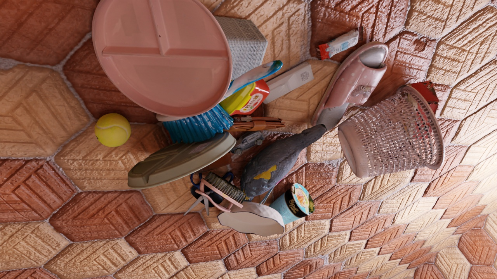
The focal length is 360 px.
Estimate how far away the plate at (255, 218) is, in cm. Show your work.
Edge pixels: (217, 215), (284, 225)
Real size across the view ≈ 20.3 cm
Size in the image = sqrt((284 - 217)^2 + (225 - 215)^2) = 68 px
Distance = focal length * real size / size in the image = 360 * 20.3 / 68 = 107.5 cm
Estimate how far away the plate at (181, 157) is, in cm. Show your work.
Edge pixels: (127, 185), (235, 139)
Real size across the view ≈ 23.4 cm
Size in the image = sqrt((235 - 127)^2 + (185 - 139)^2) = 117 px
Distance = focal length * real size / size in the image = 360 * 23.4 / 117 = 72.0 cm
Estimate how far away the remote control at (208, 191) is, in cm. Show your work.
Edge pixels: (192, 186), (218, 204)
Real size across the view ≈ 8.9 cm
Size in the image = sqrt((218 - 192)^2 + (204 - 186)^2) = 32 px
Distance = focal length * real size / size in the image = 360 * 8.9 / 32 = 100.1 cm
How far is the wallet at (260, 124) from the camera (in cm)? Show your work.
Edge pixels: (231, 126), (285, 125)
Real size across the view ≈ 11.8 cm
Size in the image = sqrt((285 - 231)^2 + (126 - 125)^2) = 54 px
Distance = focal length * real size / size in the image = 360 * 11.8 / 54 = 78.7 cm
